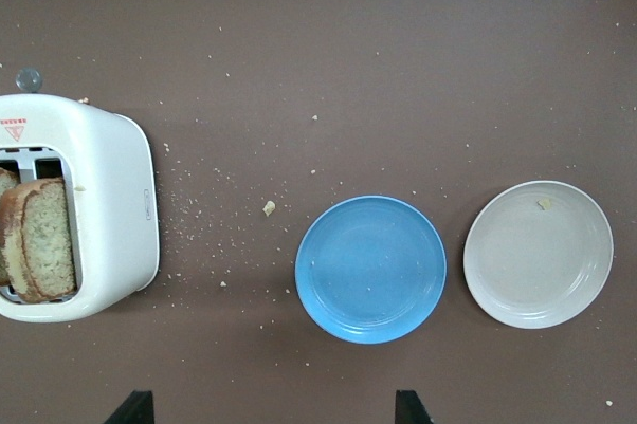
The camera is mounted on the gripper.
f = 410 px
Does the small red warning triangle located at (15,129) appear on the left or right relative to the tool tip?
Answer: Left
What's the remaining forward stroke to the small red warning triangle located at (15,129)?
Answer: About 22.6 centimeters
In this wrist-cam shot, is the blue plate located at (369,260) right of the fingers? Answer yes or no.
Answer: Yes
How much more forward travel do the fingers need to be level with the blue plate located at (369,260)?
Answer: About 39.1 centimeters
